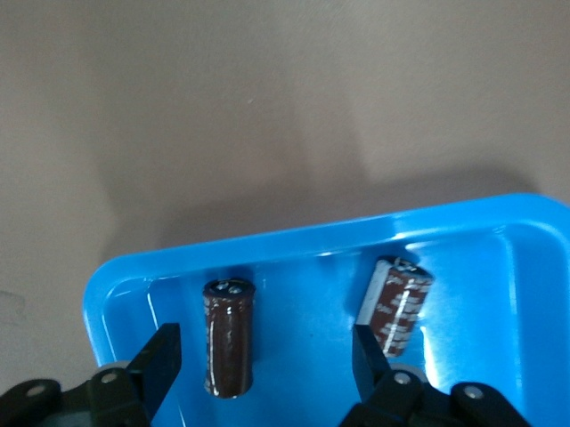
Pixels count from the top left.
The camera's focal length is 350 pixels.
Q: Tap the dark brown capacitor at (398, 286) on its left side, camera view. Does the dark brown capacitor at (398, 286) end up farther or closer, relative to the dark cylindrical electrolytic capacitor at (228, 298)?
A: farther
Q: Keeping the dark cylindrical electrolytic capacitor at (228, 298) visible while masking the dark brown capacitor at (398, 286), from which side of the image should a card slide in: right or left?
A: right
